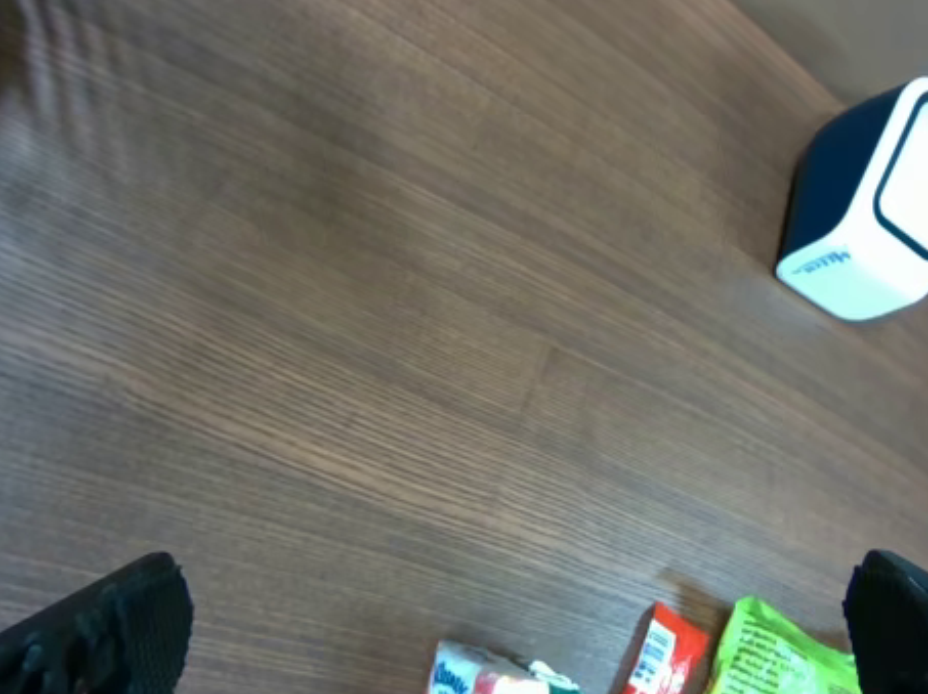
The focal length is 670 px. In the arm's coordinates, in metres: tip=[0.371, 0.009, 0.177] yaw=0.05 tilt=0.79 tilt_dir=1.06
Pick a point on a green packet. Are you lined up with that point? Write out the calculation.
Green packet: pixel (781, 678)
Where the gripper would land if it went straight down: (286, 519)
Error right in the picture ≈ 0.248 m
Error up in the picture ≈ -0.083 m
Picture right, in the arm's axes = (cos(yaw), sin(yaw)) = (cos(0.05), sin(0.05)) = (0.999, 0.050)
Picture up, in the arm's axes = (-sin(yaw), cos(yaw)) = (-0.050, 0.999)
Move = error right * picture right + error up * picture up = 0.248 * (0.999, 0.050) + (-0.083) * (-0.050, 0.999) = (0.252, -0.071) m
Target = tip + move = (0.371, 0.009) + (0.252, -0.071) = (0.623, -0.062) m
Distance to move = sqrt(0.252^2 + (-0.071)^2) = 0.262 m
Lined up (within 0.02 m)? 0.262 >= 0.02, so no
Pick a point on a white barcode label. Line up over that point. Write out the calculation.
White barcode label: pixel (658, 641)
Where the gripper would land if it went straight down: (286, 519)
Error right in the picture ≈ 0.184 m
Error up in the picture ≈ -0.062 m
Picture right, in the arm's axes = (cos(yaw), sin(yaw)) = (cos(0.05), sin(0.05)) = (0.999, 0.050)
Picture up, in the arm's axes = (-sin(yaw), cos(yaw)) = (-0.050, 0.999)
Move = error right * picture right + error up * picture up = 0.184 * (0.999, 0.050) + (-0.062) * (-0.050, 0.999) = (0.187, -0.053) m
Target = tip + move = (0.371, 0.009) + (0.187, -0.053) = (0.558, -0.044) m
Distance to move = sqrt(0.187^2 + (-0.053)^2) = 0.194 m
Lined up before the move (within 0.02 m)? 0.194 >= 0.02, so no
